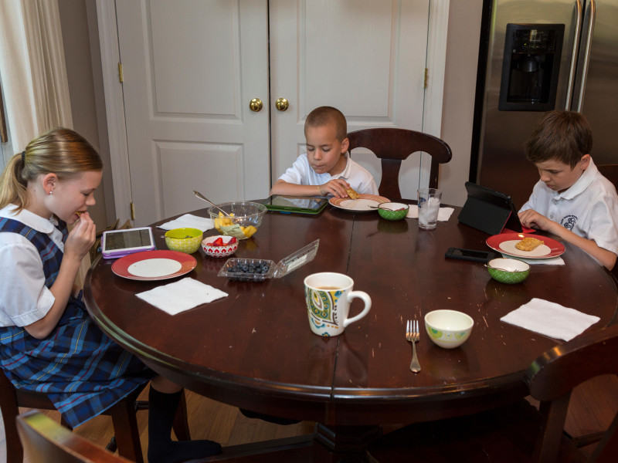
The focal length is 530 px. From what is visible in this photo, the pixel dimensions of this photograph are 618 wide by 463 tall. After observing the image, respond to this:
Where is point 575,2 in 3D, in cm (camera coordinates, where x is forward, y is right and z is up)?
(253, 129, 110)

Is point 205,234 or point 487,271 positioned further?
point 205,234

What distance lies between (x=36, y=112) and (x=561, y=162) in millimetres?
2136

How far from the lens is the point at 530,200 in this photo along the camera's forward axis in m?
2.04

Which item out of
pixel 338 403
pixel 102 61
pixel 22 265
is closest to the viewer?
pixel 338 403

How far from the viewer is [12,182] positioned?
1367 mm

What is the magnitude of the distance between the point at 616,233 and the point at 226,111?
211cm

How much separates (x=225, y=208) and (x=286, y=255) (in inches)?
16.9

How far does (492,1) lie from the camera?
264 centimetres

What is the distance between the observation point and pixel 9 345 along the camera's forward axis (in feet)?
4.21

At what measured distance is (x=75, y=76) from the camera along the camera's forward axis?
282 centimetres

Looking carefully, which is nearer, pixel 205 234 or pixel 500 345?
pixel 500 345

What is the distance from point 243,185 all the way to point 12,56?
133 centimetres

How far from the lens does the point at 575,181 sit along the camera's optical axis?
1.78 metres

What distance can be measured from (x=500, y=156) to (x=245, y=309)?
2142 mm

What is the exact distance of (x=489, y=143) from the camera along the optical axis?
2828 millimetres

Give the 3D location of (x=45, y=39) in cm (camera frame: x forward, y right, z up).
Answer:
(240, -120, 88)

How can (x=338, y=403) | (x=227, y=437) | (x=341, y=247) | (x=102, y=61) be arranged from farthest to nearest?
(x=102, y=61)
(x=227, y=437)
(x=341, y=247)
(x=338, y=403)

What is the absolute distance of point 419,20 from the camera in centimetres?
274

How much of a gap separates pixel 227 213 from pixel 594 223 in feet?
3.85

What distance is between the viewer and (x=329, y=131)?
217 centimetres

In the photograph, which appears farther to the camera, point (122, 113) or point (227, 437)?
point (122, 113)

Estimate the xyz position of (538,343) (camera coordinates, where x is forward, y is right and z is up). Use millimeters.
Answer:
(996, 436, -212)
